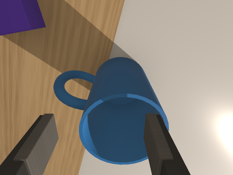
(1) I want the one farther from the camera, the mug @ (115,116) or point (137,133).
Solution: the mug @ (115,116)
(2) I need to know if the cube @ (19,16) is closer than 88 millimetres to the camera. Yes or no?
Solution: no
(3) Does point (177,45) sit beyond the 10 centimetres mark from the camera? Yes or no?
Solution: yes
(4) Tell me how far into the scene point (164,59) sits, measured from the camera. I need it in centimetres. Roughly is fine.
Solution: 22 centimetres
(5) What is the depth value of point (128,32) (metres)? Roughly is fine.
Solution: 0.20 metres
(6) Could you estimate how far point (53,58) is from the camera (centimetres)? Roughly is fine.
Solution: 21 centimetres
